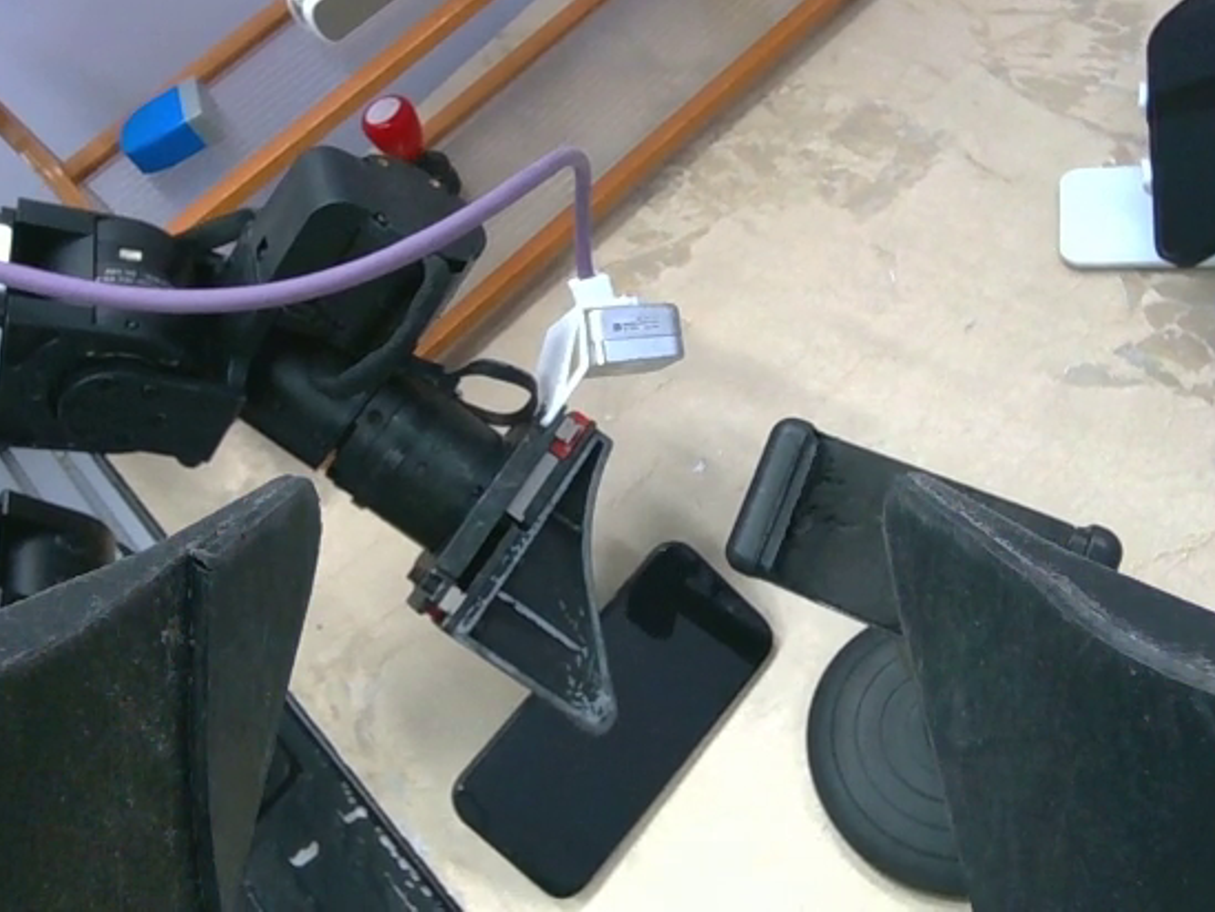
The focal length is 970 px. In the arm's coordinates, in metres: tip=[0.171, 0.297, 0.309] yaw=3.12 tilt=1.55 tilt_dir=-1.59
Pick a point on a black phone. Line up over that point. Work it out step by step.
Black phone: at (556, 791)
Where the gripper would land: (850, 874)
Error right in the image ≈ -0.121 m
Error up in the image ≈ 0.039 m
Image right, in the arm's axes = (cos(yaw), sin(yaw)) = (cos(3.12), sin(3.12)) = (-1.000, 0.022)
Image up, in the arm's axes = (-sin(yaw), cos(yaw)) = (-0.022, -1.000)
Move = error right × image right + error up × image up = -0.121 × (-1.000, 0.022) + 0.039 × (-0.022, -1.000) = (0.120, -0.042) m
Target = tip + move = (0.171, 0.297) + (0.120, -0.042) = (0.291, 0.255) m
Length of the move = √(0.120² + (-0.042)²) = 0.127 m
Lined up to begin with (within 0.02 m)? 0.127 ≥ 0.02, so no
